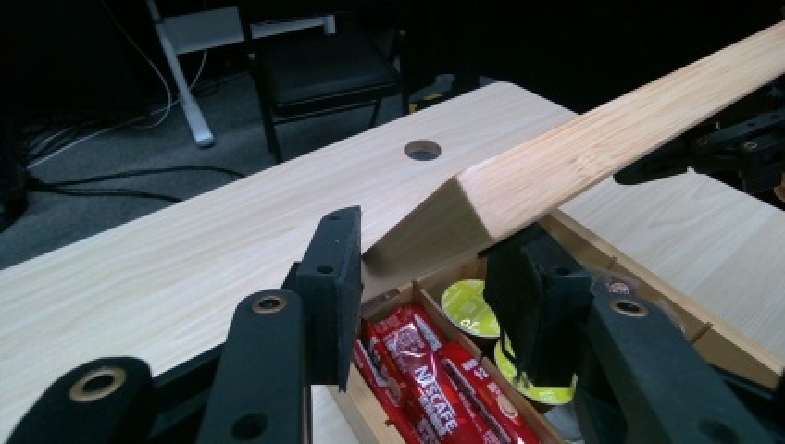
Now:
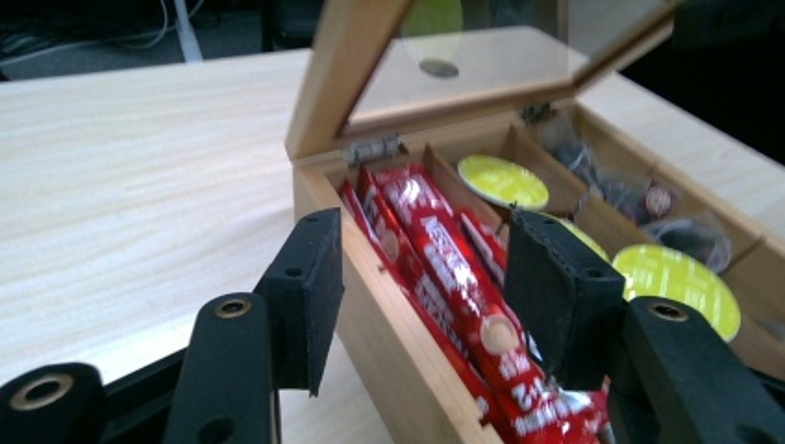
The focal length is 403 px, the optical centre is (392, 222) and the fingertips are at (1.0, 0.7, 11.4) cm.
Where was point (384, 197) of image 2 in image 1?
[383, 345]
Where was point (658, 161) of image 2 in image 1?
[616, 256]
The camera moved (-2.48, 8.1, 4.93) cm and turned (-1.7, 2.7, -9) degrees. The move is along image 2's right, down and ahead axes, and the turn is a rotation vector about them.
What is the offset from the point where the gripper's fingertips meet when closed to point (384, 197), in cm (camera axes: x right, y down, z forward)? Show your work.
Same point in image 1: (383, 345)
Lens distortion: small
Without the rotation = (383, 345) rotated by (1.7, -2.7, 9) degrees = (346, 328)
Disparity in y = 328 - 197 = 131 px
Pixels from centre = 328 - 222 = 106 px
Depth = (focal length × move down - pixels from centre × move ahead) / disparity = (403 × 8.1 - 106 × 4.93) / 131 = (3264.3 - 522.58) / 131 = 2741.72 / 131 = 20.9 cm
Right of the camera = (x - centre x) × depth / focal length = (384 - 392) × 20.9 / 403 = -0.4 cm
Down from the camera = (y - centre y) × depth / focal length = (197 - 222) × 20.9 / 403 = -1.3 cm
From the fingertips = (right, down, depth) - fingertips = (-0.4, -1.3, 20.9) - (1.0, 0.7, 11.4) = (-1.4, -2.0, 9.5) cm
Would the fingertips close on that exact spot? no
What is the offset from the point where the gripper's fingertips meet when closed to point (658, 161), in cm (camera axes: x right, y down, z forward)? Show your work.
Same point in image 1: (616, 256)
Lens distortion: small
Without the rotation = (616, 256) rotated by (1.7, -2.7, 9) degrees = (584, 276)
Disparity in y = 276 - 161 = 115 px
Pixels from centre = 276 - 222 = 54 px
Depth = (focal length × move down - pixels from centre × move ahead) / disparity = (403 × 8.1 - 54 × 4.93) / 115 = (3264.3 - 266.22) / 115 = 2998.08 / 115 = 26.1 cm
Right of the camera = (x - centre x) × depth / focal length = (658 - 392) × 26.1 / 403 = 17.2 cm
Down from the camera = (y - centre y) × depth / focal length = (161 - 222) × 26.1 / 403 = -4.0 cm
From the fingertips = (right, down, depth) - fingertips = (17.2, -4.0, 26.1) - (1.0, 0.7, 11.4) = (16.2, -4.7, 14.7) cm
Would the fingertips close on that exact spot? no
